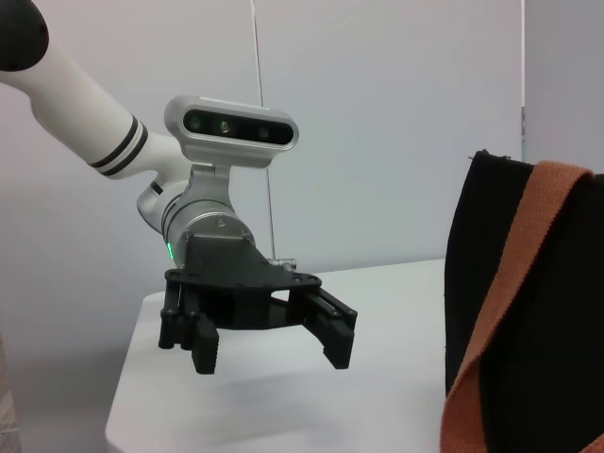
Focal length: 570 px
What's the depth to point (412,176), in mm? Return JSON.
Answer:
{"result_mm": 895}
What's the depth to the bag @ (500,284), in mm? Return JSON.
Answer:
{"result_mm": 293}
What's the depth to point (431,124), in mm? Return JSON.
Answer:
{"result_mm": 884}
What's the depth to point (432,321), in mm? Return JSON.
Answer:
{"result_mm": 638}
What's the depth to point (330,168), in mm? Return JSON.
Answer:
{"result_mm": 866}
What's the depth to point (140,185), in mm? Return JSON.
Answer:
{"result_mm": 822}
